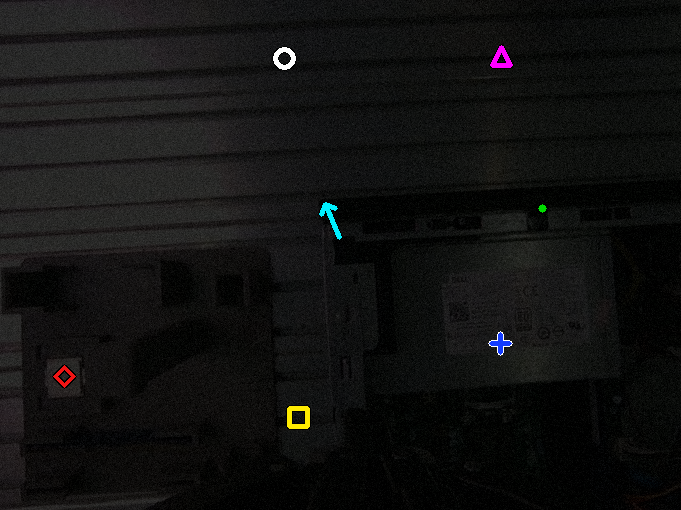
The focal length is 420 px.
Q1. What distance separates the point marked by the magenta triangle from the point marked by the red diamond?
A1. About 48.1 cm, straight-line.

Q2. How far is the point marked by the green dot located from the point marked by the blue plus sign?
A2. Roughly 7.3 cm in a straight line.

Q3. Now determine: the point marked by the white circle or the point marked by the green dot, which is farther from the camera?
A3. Looks like the point marked by the white circle.

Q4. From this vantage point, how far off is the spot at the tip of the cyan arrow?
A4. I'd say 20.7 cm.

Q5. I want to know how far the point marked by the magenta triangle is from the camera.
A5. Looks like 38.9 cm.

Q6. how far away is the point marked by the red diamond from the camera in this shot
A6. It's 35.1 cm away.

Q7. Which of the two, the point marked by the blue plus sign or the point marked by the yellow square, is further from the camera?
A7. That would be the point marked by the yellow square.

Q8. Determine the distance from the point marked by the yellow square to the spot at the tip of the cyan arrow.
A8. Close to 23.8 cm.

